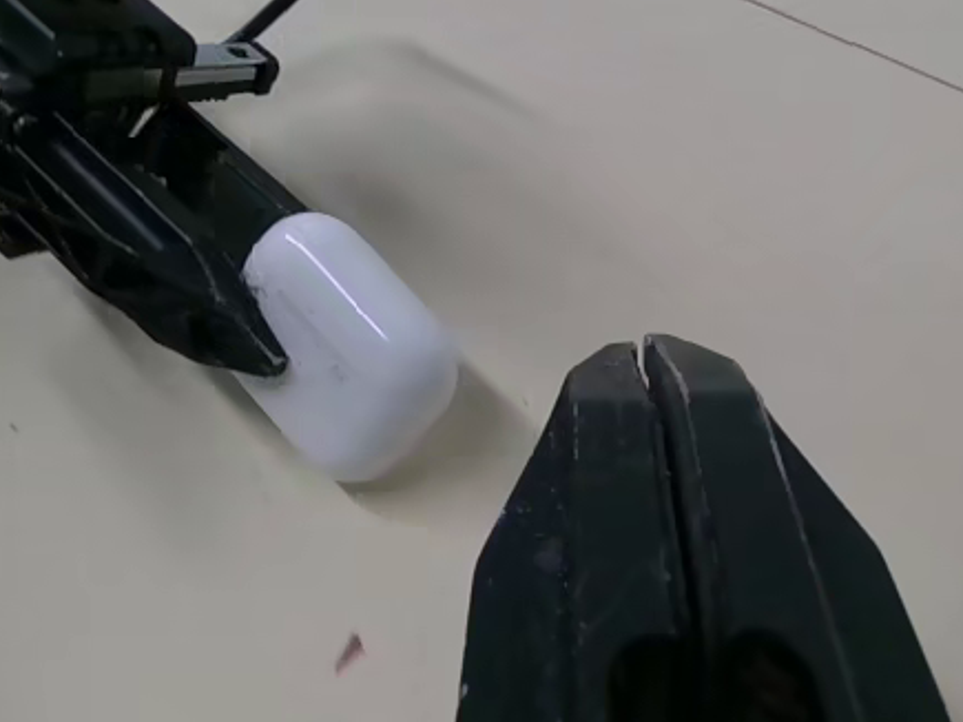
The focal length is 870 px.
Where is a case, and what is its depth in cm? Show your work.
Pixel: (353, 342)
Endpoints: (249, 256), (420, 442)
Size in pixels = √((420 - 249)² + (442 - 256)²) = 253 px
Physical size ≈ 5.2 cm
Distance from the camera = focal length × physical size / size in pixels = 870 × 5.2 / 253 = 17.9 cm
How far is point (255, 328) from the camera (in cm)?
17.2
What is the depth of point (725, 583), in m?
0.060
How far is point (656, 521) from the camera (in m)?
0.065
